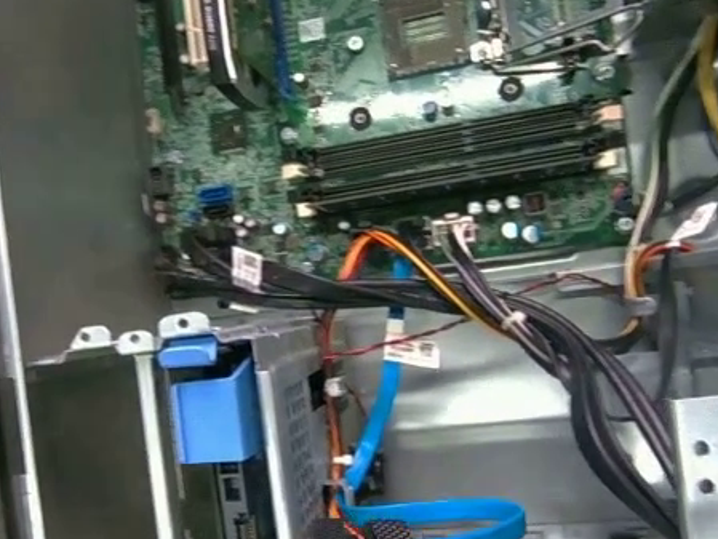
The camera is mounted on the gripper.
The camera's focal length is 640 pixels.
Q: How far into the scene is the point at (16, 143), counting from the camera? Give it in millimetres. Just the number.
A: 220
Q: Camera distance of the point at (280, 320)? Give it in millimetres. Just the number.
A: 269
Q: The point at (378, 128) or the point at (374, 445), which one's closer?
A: point at (374, 445)
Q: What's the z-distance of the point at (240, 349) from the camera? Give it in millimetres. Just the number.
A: 209
